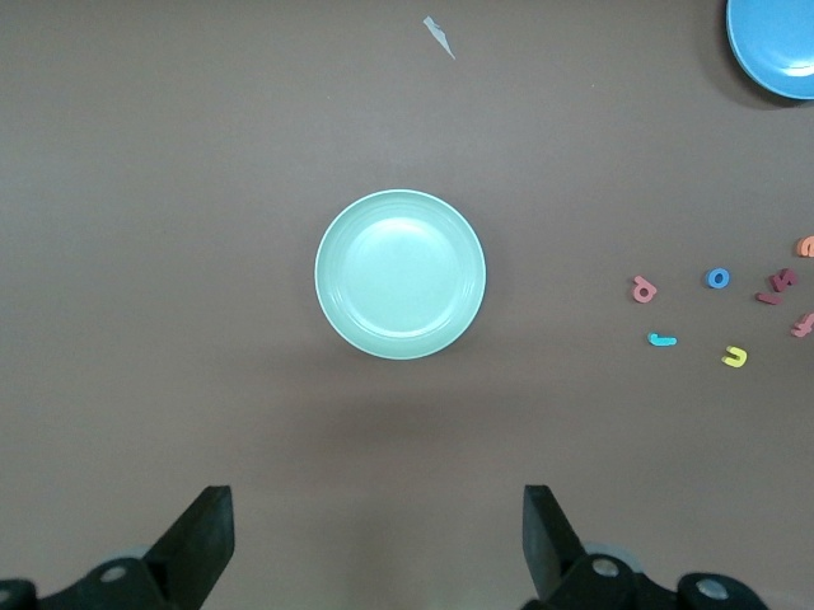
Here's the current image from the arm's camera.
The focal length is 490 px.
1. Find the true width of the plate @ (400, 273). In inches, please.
7.7in
